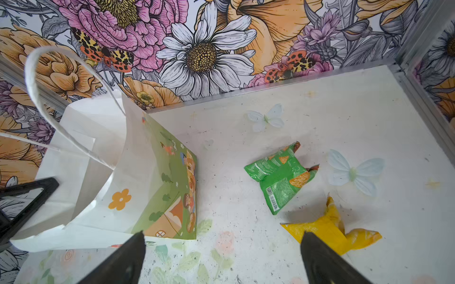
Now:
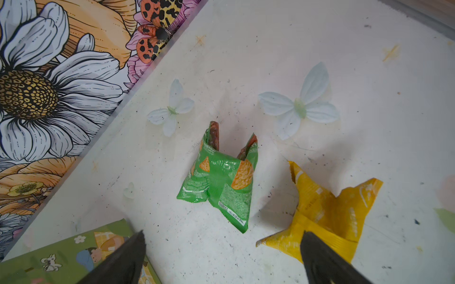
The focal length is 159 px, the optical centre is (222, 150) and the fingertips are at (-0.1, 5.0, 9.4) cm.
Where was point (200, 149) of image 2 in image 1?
[283, 150]
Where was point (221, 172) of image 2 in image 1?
[290, 169]
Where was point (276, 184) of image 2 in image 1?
[309, 204]
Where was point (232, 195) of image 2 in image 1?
[284, 187]
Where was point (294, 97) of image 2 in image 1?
[352, 165]
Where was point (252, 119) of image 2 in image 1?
[316, 159]
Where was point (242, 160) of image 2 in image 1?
[307, 171]
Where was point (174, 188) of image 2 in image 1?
[239, 162]
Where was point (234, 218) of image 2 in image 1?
[270, 203]
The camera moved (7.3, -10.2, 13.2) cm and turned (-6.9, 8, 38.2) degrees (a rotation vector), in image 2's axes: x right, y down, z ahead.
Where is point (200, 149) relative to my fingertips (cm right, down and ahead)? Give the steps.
Same point in image 1: (283, 150)
Lens distortion: small
With the camera's turn undone = (283, 150) rotated by (6.9, -8, -38.2) degrees = (242, 102)
Shift in y = 102 - 149 = -47 px
Pixels from centre = 102 - 150 = -48 px
Depth = (focal length * move down - pixels from centre * move ahead) / shift = (159 * (-10.2) - (-48) * 13.2) / (-47) = (-1621.8 - (-633.6)) / (-47) = -988.2 / (-47) = 21.0 cm
Right of the camera = (x - centre x) * depth / focal length = (200 - 222) * 21.0 / 159 = -2.9 cm
Down from the camera = (y - centre y) * depth / focal length = (149 - 150) * 21.0 / 159 = -0.1 cm
Offset = (right, down, depth) - fingertips = (-2.9, -0.1, 21.0) - (-0.1, 5.0, 9.4) = (-2.8, -5.1, 11.6) cm
Between the fingers? no
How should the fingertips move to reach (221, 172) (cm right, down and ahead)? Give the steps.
Same point in image 1: (290, 169)
Lens distortion: small
With the camera's turn undone = (290, 169) rotated by (6.9, -8, -38.2) degrees = (258, 113)
Shift in y = 113 - 172 = -59 px
Pixels from centre = 113 - 150 = -37 px
Depth = (focal length * move down - pixels from centre * move ahead) / shift = (159 * (-10.2) - (-37) * 13.2) / (-59) = (-1621.8 - (-488.4)) / (-59) = -1133.4 / (-59) = 19.2 cm
Right of the camera = (x - centre x) * depth / focal length = (221 - 222) * 19.2 / 159 = -0.1 cm
Down from the camera = (y - centre y) * depth / focal length = (172 - 150) * 19.2 / 159 = 2.7 cm
Offset = (right, down, depth) - fingertips = (-0.1, 2.7, 19.2) - (-0.1, 5.0, 9.4) = (0.0, -2.3, 9.8) cm
Between the fingers? no
